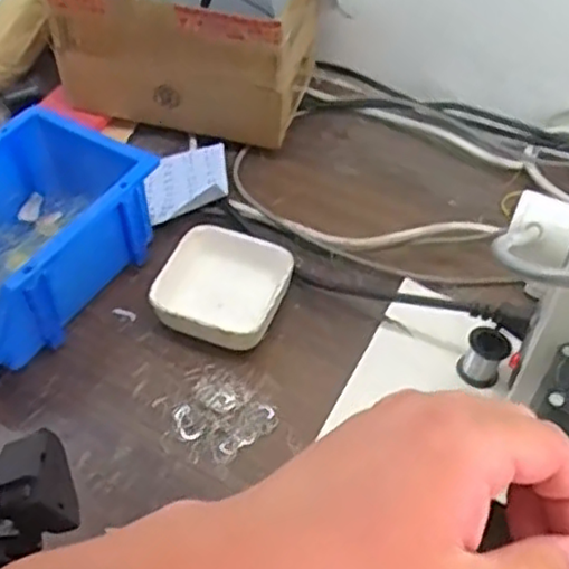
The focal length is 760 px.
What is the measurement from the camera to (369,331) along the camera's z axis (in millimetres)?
534

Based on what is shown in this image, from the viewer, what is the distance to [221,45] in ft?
1.888

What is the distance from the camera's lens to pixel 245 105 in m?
0.609

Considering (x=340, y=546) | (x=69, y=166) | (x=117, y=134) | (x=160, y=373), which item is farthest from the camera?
(x=117, y=134)

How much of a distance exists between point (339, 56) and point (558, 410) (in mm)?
422

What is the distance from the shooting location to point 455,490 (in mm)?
243

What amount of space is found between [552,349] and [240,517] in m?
0.212

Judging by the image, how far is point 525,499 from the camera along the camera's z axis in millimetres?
297

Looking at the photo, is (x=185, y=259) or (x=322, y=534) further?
(x=185, y=259)

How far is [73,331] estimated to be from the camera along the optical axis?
529 mm

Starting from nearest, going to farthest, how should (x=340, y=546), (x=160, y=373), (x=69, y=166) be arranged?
(x=340, y=546), (x=160, y=373), (x=69, y=166)

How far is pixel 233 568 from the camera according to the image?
0.245 meters

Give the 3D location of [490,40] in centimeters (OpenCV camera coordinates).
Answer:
(17.5, -20.7, 64.9)

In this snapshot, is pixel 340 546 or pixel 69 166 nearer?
pixel 340 546

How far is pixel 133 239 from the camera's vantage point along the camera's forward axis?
1.797 ft

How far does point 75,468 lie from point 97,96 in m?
0.336

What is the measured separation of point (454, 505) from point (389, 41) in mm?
521

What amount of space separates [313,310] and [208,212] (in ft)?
0.387

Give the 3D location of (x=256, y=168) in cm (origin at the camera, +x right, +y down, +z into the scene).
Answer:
(-2.4, -9.8, 64.0)

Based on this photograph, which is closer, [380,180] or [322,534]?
[322,534]

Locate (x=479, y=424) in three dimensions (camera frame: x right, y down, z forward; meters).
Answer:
(0.065, 0.047, 0.260)

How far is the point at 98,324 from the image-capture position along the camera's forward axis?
21.12 inches

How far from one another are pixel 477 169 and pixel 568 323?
271 millimetres
